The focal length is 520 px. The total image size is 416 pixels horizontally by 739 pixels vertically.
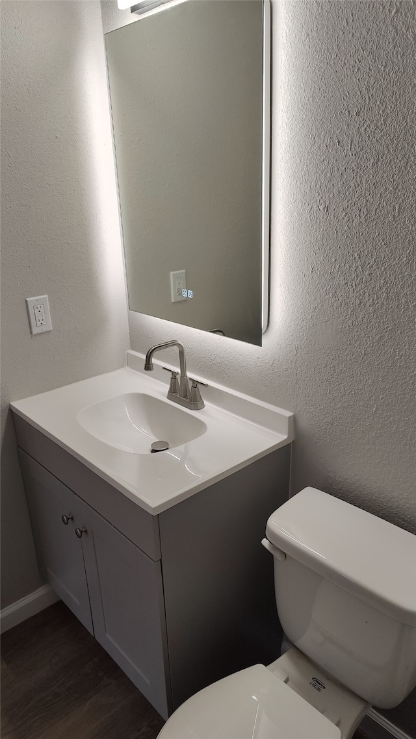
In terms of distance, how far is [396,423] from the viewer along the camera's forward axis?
121cm

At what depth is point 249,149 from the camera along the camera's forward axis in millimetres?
1301

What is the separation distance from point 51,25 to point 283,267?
1009mm

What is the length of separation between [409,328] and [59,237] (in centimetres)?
113

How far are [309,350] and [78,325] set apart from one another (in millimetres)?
866

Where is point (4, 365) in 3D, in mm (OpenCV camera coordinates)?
(-649, -11, 1673)

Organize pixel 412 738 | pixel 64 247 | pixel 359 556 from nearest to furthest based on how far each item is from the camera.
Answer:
pixel 359 556, pixel 412 738, pixel 64 247

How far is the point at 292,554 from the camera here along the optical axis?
1.17 metres

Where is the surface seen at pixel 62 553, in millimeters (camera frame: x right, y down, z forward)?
(-478, 606, 1723)

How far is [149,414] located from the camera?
5.70 ft

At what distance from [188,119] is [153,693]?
160cm

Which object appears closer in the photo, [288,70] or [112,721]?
[288,70]

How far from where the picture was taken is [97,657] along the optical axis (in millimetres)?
1770

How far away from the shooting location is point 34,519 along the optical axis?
1.84 metres

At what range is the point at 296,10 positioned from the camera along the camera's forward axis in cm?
114

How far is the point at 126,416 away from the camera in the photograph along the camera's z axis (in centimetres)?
175

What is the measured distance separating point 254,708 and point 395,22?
4.66 feet

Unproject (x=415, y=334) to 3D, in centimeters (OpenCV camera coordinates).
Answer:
(44, -7, 112)

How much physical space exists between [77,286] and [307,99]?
38.0 inches

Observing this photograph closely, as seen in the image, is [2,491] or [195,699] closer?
[195,699]

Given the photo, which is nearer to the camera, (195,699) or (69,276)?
(195,699)

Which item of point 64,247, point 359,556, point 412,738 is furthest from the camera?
point 64,247

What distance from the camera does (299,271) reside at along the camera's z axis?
1.31 m
